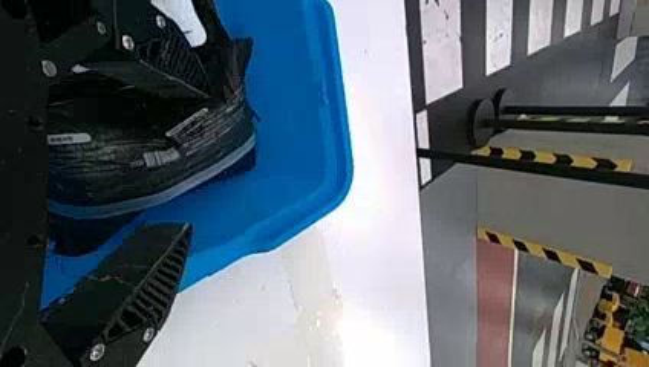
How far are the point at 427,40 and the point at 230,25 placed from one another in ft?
5.538

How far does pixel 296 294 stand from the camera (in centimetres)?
30.6

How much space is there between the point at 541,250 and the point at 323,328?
93.57 inches

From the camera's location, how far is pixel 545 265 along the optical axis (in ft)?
13.433

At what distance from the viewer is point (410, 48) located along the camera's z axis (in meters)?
1.594

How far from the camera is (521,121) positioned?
6.556 ft

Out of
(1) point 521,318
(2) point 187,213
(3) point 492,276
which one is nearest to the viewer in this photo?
(2) point 187,213

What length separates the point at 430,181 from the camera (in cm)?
193.4

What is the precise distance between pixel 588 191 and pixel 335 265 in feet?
7.016

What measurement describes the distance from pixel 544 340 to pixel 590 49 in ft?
13.071

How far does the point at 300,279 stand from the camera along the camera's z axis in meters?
0.307

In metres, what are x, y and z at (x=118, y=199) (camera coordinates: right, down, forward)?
(-0.090, 0.008, 0.144)

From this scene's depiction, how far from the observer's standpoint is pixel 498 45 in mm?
2221

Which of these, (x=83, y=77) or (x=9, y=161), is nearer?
(x=9, y=161)

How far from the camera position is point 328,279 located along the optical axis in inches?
13.04

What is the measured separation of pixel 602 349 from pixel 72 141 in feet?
32.022

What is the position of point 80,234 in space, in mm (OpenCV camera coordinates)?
(-123, 26, 165)

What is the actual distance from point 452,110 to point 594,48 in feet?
11.303

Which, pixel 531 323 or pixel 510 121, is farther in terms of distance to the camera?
pixel 531 323

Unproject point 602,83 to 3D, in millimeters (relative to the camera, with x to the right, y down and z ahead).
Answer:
(3923, -1404, 4639)

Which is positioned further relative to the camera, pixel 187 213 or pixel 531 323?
pixel 531 323

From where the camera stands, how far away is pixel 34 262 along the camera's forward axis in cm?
8.1

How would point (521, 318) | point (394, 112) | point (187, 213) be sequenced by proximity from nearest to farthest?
point (187, 213) → point (394, 112) → point (521, 318)
